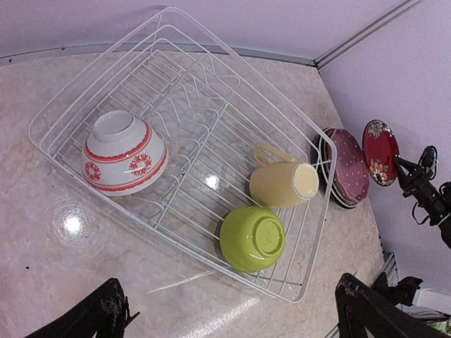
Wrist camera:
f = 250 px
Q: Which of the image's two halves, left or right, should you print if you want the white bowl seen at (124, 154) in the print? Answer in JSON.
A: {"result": "left"}
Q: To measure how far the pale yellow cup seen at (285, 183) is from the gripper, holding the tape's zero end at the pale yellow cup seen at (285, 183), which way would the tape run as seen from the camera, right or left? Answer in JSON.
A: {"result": "left"}
